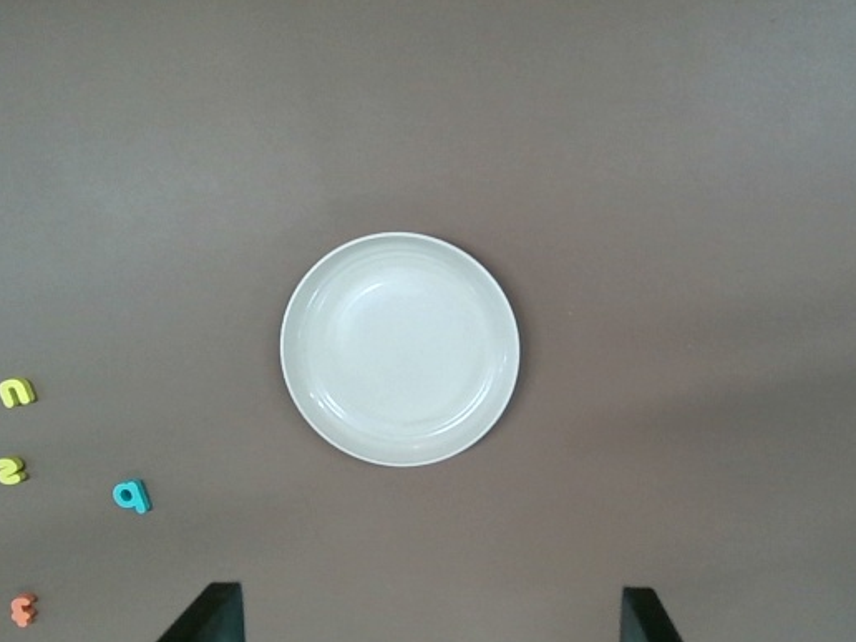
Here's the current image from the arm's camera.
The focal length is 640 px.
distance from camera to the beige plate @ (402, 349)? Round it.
Roughly 0.55 m.

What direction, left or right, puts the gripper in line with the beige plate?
Left.

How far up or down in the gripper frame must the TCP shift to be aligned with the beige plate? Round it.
Up: 0.03 m.

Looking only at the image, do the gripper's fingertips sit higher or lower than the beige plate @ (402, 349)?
Lower.

